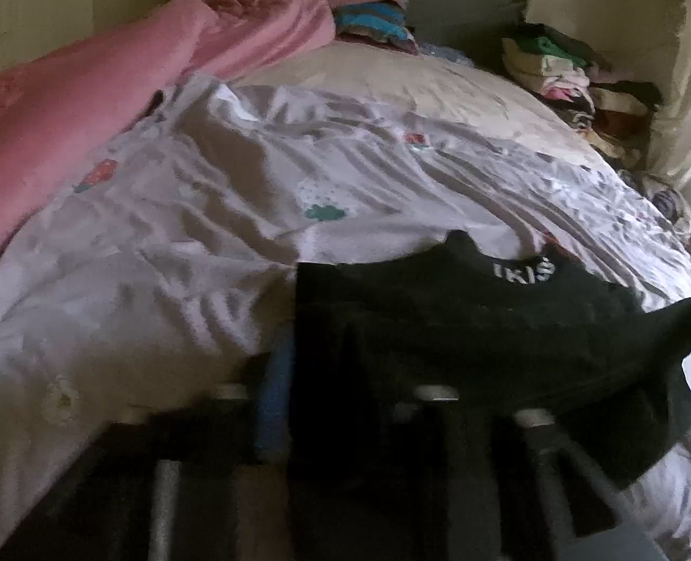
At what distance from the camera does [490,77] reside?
1204mm

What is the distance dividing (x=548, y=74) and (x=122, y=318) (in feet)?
5.837

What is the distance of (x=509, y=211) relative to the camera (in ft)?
1.155

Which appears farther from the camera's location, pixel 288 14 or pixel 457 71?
pixel 457 71

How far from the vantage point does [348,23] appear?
1086mm

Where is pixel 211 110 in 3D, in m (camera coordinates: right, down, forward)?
(-0.178, -0.225, 0.369)

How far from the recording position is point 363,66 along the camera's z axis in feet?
2.779

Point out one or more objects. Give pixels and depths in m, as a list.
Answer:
- wrinkled pale printed bedsheet [144,243]: 0.225 m

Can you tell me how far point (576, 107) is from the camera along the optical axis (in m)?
1.157

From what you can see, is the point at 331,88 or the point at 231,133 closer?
the point at 231,133

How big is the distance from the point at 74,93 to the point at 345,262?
1.284 ft

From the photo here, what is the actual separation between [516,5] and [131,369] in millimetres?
2276

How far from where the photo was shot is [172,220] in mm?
266

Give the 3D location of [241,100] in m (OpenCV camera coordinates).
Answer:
(-0.170, -0.296, 0.464)

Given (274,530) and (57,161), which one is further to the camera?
(57,161)

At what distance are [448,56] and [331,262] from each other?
65.91 inches

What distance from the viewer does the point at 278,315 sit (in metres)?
0.211

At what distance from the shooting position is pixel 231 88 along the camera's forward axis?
48.8cm
